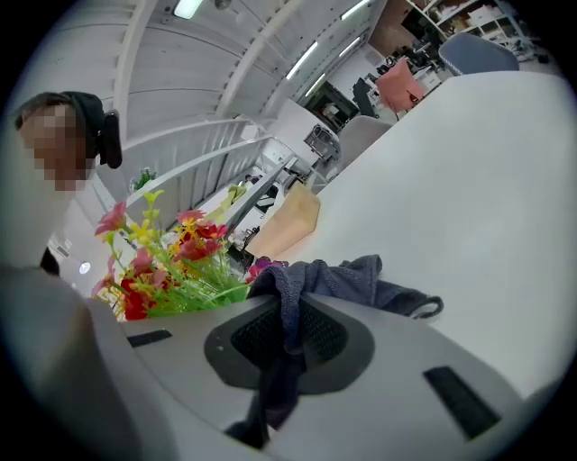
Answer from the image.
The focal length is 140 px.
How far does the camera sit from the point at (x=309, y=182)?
Approximately 70.4 inches.
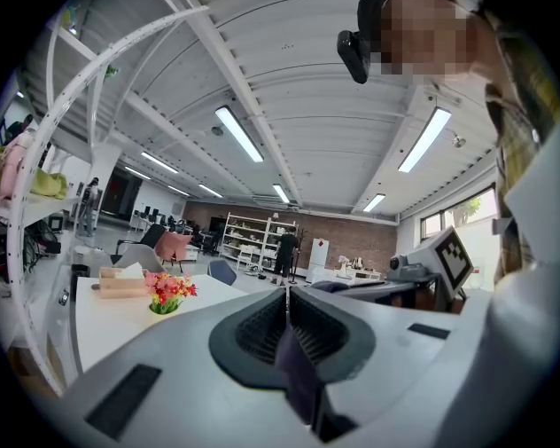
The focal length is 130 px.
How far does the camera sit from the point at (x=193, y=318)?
Approximately 2.4 inches.
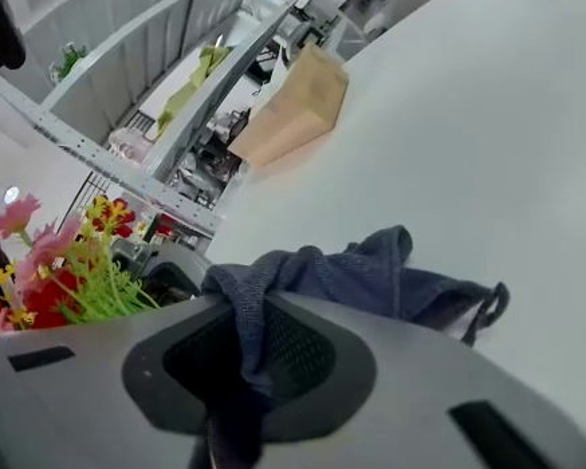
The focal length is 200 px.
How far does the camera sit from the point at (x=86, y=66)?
Approximately 12.0 inches.
